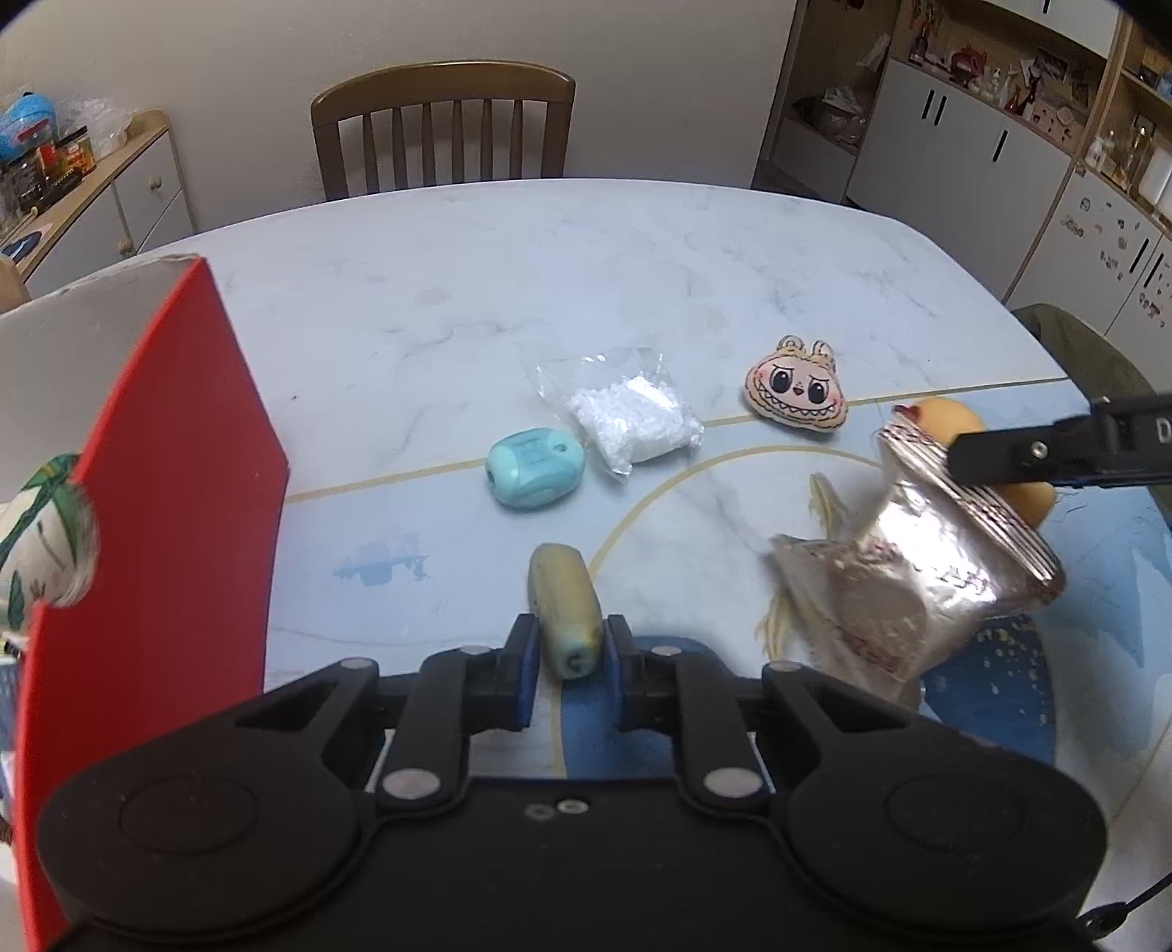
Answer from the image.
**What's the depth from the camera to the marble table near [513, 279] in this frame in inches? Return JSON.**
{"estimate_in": 12.3}

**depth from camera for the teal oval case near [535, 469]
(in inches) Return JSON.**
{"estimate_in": 8.0}

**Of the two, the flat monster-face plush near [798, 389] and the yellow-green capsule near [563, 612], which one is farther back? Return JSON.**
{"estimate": "flat monster-face plush"}

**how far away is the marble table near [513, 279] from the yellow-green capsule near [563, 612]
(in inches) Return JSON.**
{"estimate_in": 9.2}

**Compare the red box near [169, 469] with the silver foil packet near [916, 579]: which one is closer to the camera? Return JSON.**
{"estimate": "red box"}

